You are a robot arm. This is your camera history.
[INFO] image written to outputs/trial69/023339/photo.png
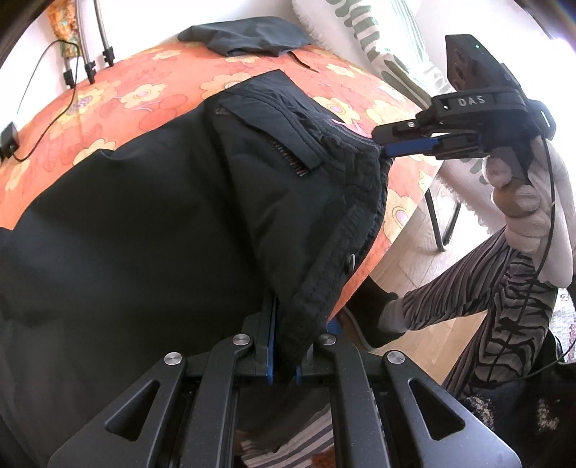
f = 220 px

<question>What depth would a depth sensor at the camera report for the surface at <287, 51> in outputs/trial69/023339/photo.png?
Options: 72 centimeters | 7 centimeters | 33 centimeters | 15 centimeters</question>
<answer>33 centimeters</answer>
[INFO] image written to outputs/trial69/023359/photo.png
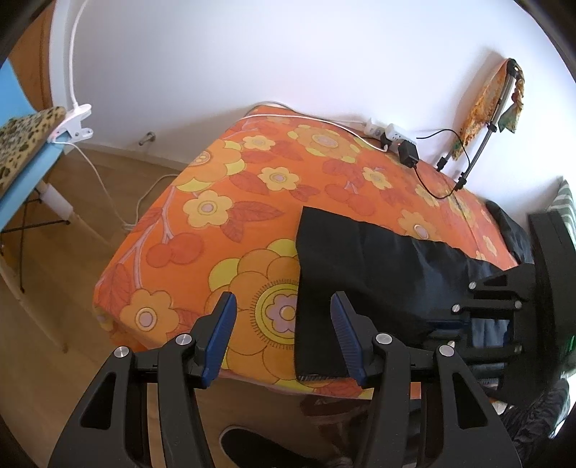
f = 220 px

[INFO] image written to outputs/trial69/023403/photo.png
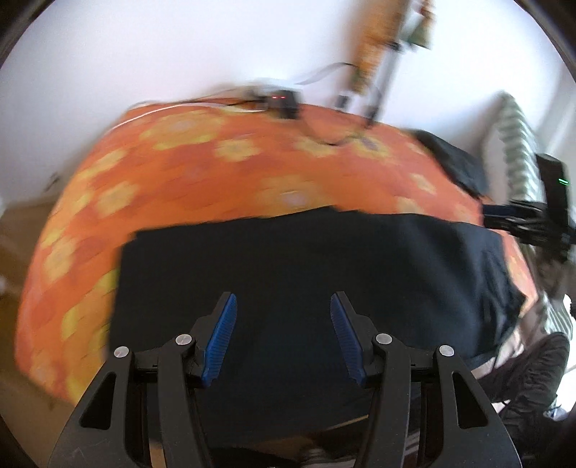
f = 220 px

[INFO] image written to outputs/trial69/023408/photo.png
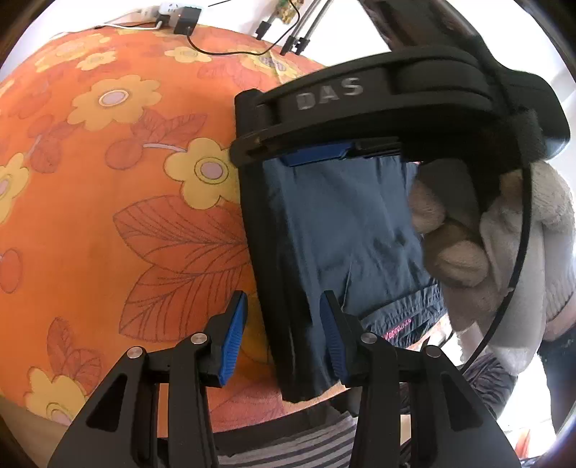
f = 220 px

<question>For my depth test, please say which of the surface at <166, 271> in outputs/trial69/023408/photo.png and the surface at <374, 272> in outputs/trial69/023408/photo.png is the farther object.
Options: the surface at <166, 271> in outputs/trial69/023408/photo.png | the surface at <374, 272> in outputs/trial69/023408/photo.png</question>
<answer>the surface at <374, 272> in outputs/trial69/023408/photo.png</answer>
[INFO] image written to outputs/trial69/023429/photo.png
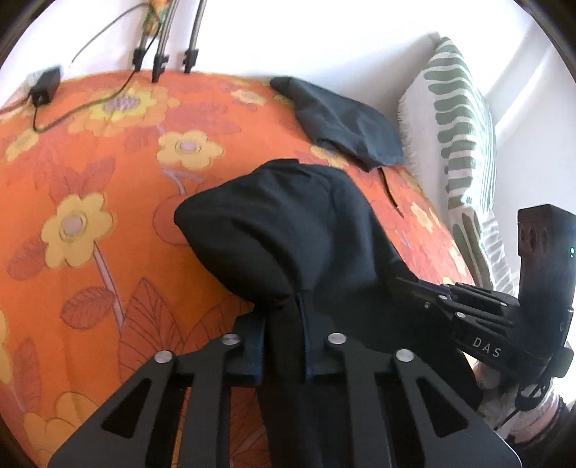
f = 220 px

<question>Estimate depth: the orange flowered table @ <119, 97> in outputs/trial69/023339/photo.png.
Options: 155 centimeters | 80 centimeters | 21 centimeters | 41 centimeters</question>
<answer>21 centimeters</answer>
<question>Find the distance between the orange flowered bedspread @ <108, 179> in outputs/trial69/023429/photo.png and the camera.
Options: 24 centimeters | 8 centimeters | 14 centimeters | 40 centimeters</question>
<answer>14 centimeters</answer>
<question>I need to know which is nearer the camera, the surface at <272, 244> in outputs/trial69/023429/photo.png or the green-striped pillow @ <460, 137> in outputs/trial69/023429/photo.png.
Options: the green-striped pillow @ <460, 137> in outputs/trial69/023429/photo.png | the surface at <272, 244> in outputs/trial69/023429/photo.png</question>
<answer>the surface at <272, 244> in outputs/trial69/023429/photo.png</answer>
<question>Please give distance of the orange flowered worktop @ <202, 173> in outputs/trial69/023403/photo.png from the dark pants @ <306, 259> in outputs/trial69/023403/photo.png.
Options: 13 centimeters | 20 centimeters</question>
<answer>20 centimeters</answer>
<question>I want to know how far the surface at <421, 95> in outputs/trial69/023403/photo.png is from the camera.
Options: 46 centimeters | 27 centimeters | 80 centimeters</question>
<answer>46 centimeters</answer>
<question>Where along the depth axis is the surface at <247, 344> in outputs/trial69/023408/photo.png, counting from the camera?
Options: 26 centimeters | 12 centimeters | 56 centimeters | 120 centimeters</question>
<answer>12 centimeters</answer>
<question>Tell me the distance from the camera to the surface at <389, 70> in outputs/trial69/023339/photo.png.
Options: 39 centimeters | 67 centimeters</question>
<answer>39 centimeters</answer>
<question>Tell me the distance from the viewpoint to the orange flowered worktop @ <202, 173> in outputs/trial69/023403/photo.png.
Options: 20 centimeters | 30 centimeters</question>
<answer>30 centimeters</answer>
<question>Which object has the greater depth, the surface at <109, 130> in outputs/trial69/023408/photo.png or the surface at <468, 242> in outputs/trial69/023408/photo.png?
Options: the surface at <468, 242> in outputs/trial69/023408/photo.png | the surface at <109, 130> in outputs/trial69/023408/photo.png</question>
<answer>the surface at <109, 130> in outputs/trial69/023408/photo.png</answer>
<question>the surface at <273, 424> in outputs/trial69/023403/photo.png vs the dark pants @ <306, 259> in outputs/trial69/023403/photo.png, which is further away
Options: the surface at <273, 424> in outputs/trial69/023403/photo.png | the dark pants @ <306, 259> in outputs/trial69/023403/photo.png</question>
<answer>the dark pants @ <306, 259> in outputs/trial69/023403/photo.png</answer>
